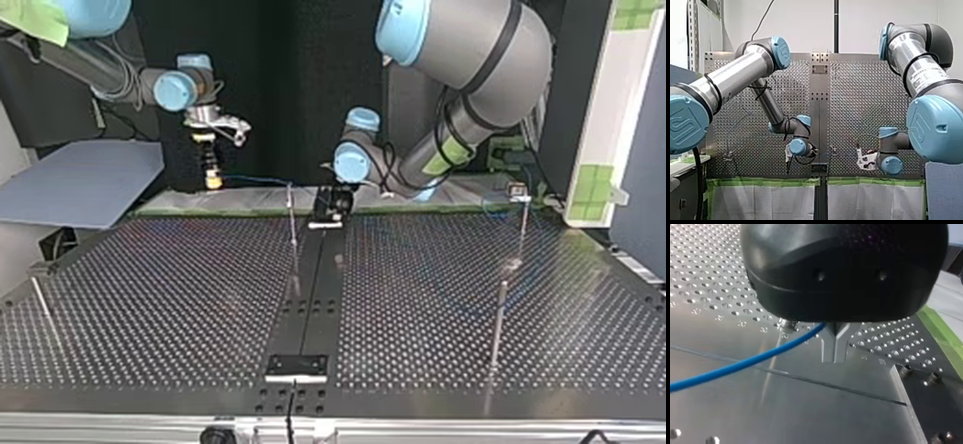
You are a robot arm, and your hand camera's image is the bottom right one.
The range from the camera to the point at (x=910, y=418) is 21.7 cm.
Looking through the camera, the point at (x=716, y=410) is about 16.4 cm away.
The distance from the camera to the point at (x=870, y=395) is 22.6 cm.
From the lens, the point at (x=961, y=243) is about 85.8 cm away.
The point at (x=944, y=352) sits 34.1 cm from the camera.
From the lens, the point at (x=724, y=240) is about 43.1 cm away.
As the crow flies, the point at (x=795, y=418) to the point at (x=870, y=395) is 7.5 cm.
Along the camera's viewing axis, the point at (x=795, y=418) is 17.8 cm out.
